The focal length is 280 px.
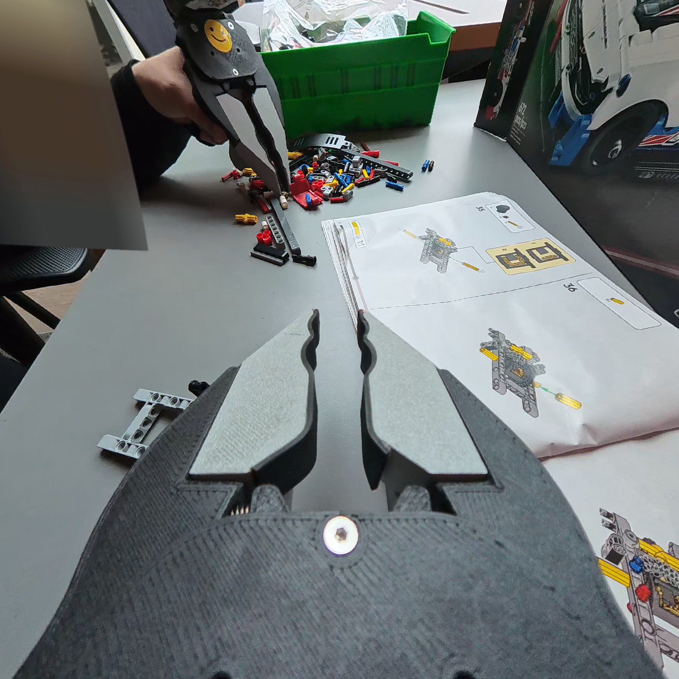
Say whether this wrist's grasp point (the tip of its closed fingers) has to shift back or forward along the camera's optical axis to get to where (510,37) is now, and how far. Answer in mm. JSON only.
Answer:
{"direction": "forward", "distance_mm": 194}

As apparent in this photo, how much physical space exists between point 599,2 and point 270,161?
1.057ft

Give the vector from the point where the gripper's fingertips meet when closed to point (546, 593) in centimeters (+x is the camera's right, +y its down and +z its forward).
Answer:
(3.2, 5.3, -10.9)

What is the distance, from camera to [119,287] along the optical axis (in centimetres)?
27.3

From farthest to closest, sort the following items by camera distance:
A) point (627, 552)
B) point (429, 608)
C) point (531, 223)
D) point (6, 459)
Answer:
point (531, 223), point (6, 459), point (627, 552), point (429, 608)

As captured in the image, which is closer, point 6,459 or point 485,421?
point 485,421

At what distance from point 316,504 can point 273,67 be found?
516 mm

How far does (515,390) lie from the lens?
171 millimetres

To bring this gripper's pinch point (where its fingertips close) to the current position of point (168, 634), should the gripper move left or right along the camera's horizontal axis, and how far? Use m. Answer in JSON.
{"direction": "left", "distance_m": 0.023}

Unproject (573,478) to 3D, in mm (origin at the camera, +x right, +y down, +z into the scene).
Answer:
(120, 71, 146)

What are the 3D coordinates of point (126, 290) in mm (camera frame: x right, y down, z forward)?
(-202, -46, 270)

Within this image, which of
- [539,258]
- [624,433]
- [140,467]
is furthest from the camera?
[539,258]

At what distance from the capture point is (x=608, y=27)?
238 millimetres

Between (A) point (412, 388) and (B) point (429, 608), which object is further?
(A) point (412, 388)

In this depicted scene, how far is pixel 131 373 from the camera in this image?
8.37 inches

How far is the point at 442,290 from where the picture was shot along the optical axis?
9.15 inches

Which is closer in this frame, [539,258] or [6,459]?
[6,459]

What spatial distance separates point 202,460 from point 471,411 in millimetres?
70

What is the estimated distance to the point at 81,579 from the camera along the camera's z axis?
0.156 ft

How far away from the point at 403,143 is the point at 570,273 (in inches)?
12.50

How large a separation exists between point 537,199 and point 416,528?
37.1 centimetres

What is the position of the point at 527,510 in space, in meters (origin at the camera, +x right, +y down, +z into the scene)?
(0.038, 0.034, 0.057)

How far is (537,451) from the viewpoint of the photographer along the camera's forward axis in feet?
0.49

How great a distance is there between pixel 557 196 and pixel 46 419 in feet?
1.61

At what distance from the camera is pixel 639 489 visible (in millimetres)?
141

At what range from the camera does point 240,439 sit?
0.233 ft

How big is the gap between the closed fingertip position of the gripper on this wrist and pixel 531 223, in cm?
24.7
